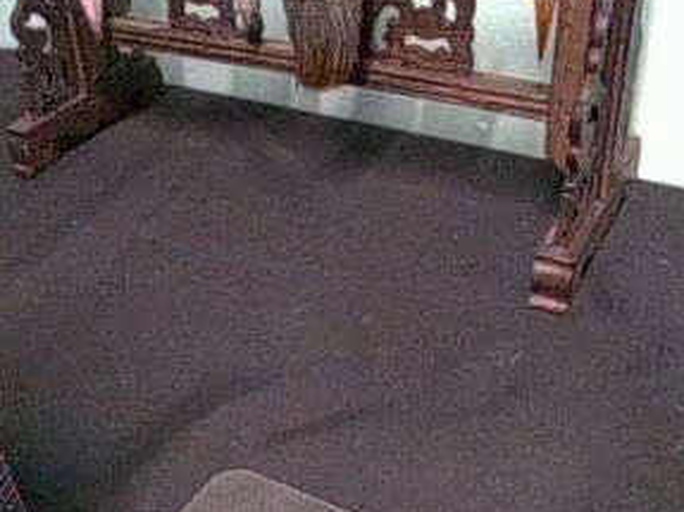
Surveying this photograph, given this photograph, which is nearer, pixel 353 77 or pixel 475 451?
pixel 475 451

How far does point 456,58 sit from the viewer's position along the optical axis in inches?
14.03

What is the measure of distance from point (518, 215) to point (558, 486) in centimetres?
14.4

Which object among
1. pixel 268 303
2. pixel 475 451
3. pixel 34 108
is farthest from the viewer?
pixel 34 108

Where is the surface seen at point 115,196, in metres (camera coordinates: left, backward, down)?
(0.102, -0.417, -0.027)

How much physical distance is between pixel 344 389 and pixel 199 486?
0.059 meters

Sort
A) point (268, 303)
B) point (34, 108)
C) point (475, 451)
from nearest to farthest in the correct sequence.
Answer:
point (475, 451) → point (268, 303) → point (34, 108)

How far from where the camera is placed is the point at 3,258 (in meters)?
0.379

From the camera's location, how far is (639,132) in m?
0.393

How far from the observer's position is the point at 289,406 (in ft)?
0.983

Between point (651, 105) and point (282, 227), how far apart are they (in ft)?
0.512

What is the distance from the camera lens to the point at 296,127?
460 mm

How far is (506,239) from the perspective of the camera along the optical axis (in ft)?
1.217

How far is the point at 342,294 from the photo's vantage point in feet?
1.138

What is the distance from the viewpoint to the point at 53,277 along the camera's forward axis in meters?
0.366

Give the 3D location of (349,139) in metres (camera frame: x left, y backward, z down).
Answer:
(-0.003, -0.445, -0.055)

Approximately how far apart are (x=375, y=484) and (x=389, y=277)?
102 millimetres

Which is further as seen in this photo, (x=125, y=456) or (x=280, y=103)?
(x=280, y=103)

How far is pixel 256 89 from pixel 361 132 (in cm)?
6.9

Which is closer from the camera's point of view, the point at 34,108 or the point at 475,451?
the point at 475,451

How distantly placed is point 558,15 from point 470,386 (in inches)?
5.02

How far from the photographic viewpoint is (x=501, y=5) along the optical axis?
0.391m

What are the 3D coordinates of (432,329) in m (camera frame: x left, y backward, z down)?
(-0.031, -0.327, 0.026)
